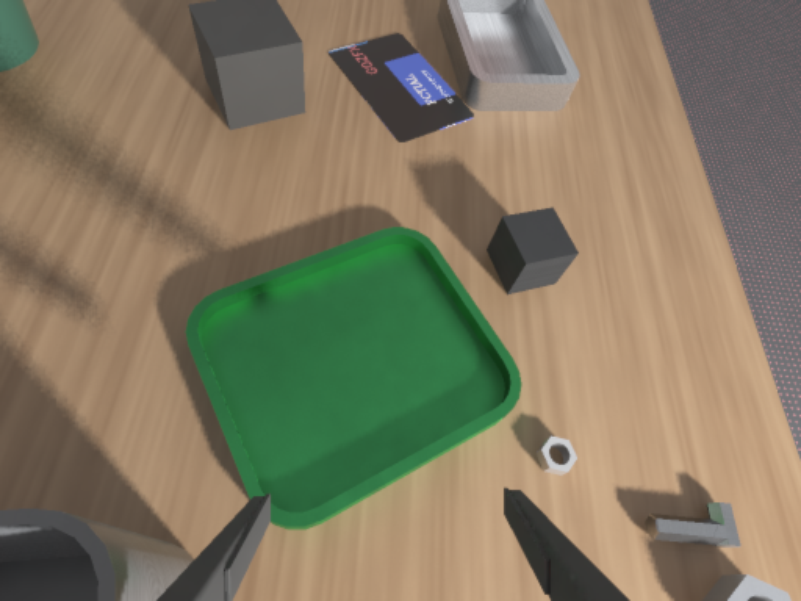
Operator: Sideways move to line up with the nut seen at (x=565, y=453), please.
A) 72mm to the right
B) 72mm to the left
Robot: A)
Operator: Which direction and how far sideways to align the fingertips with the tray seen at (x=348, y=371)? [millimetres]
Robot: 16mm to the left
Operator: How far do I need to slide sideways to line up with the cube seen at (x=251, y=60)?
A) 65mm to the left
B) 65mm to the right
Robot: A)
Operator: how much further forward from the jaw tips to the tray seen at (x=507, y=49)
A) 200mm
B) 116mm
Robot: A)
